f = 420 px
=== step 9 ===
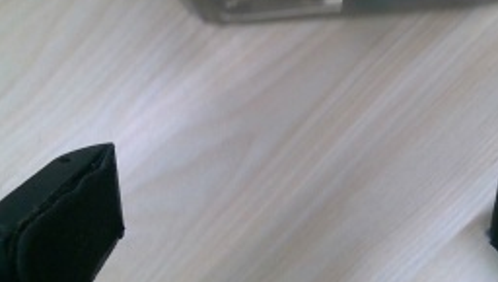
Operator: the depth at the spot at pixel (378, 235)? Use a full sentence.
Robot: In camera coordinates, the spot at pixel (378, 235) has a depth of 7.9 inches.
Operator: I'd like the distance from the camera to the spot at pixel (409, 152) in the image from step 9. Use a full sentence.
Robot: The z-distance from the camera to the spot at pixel (409, 152) in the image from step 9 is 8.2 inches.
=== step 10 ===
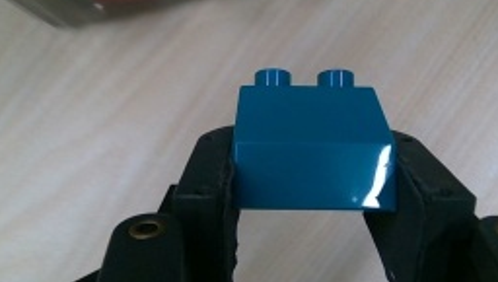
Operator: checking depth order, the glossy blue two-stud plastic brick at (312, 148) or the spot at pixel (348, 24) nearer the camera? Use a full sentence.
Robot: Measured from the camera, the closer of the glossy blue two-stud plastic brick at (312, 148) and the spot at pixel (348, 24) is the glossy blue two-stud plastic brick at (312, 148).
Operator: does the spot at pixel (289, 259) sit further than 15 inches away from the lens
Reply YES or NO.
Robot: NO
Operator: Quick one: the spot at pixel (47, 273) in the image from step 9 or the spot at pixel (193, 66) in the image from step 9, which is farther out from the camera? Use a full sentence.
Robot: In terms of distance to the camera, between the spot at pixel (193, 66) in the image from step 9 and the spot at pixel (47, 273) in the image from step 9 the larger belongs to the spot at pixel (193, 66) in the image from step 9.
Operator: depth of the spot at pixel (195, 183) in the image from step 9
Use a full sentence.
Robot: The range from the camera to the spot at pixel (195, 183) in the image from step 9 is 8.6 inches.
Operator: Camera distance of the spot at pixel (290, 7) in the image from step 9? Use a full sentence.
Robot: The spot at pixel (290, 7) in the image from step 9 lies at roughly 9.1 inches from the camera.
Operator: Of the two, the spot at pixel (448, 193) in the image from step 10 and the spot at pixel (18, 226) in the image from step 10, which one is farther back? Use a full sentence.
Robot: Of the pair the spot at pixel (448, 193) in the image from step 10 and the spot at pixel (18, 226) in the image from step 10, the one farther out is the spot at pixel (18, 226) in the image from step 10.
